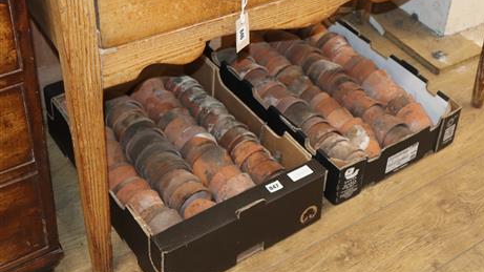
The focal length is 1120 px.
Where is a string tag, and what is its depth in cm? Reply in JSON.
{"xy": [243, 23], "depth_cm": 202.2}
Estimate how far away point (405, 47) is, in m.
3.020
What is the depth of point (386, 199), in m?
2.464
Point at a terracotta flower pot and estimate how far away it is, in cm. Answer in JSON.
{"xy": [339, 148], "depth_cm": 240.0}
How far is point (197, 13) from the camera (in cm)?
196.7
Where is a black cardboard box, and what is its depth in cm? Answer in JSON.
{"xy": [388, 155], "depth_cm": 243.9}
